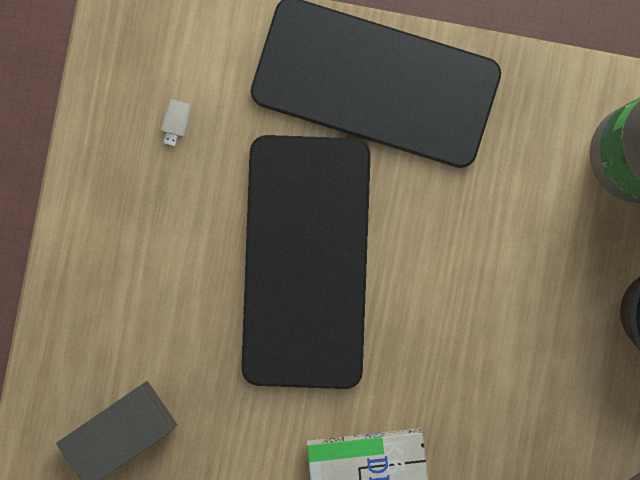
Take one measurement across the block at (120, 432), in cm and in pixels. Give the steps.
Physical span ≈ 6.6 cm
Edges: (71, 466), (162, 403)
Span in pixels = √((162 − 71)² + (466 − 403)²) = 111 px
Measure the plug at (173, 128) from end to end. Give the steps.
Physical span ≈ 2.6 cm
Edges: (169, 144), (180, 102)
Span in pixels = √((180 − 169)² + (144 − 102)²) = 43 px
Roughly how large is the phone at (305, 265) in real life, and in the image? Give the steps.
Physical span ≈ 15.1 cm
Edges: (301, 387), (310, 137)
Span in pixels = √((310 − 301)² + (387 − 137)²) = 250 px
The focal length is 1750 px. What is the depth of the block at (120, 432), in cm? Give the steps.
Distance from the camera = focal length × physical span / span in pixels = 1750 × 6.6 / 111 = 104.1 cm
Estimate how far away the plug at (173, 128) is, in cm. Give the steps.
Distance from the camera = focal length × physical span / span in pixels = 1750 × 2.6 / 43 = 105.8 cm
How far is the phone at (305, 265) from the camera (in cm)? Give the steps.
Distance from the camera = focal length × physical span / span in pixels = 1750 × 15.1 / 250 = 105.7 cm
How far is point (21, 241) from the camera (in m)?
1.926
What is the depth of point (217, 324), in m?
1.063
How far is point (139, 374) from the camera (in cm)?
106.3
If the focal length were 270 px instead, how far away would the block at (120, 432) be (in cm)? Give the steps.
Distance from the camera = focal length × physical span / span in pixels = 270 × 6.6 / 111 = 16.1 cm
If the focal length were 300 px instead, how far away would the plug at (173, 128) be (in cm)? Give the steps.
Distance from the camera = focal length × physical span / span in pixels = 300 × 2.6 / 43 = 18.1 cm
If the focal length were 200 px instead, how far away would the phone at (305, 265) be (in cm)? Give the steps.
Distance from the camera = focal length × physical span / span in pixels = 200 × 15.1 / 250 = 12.1 cm
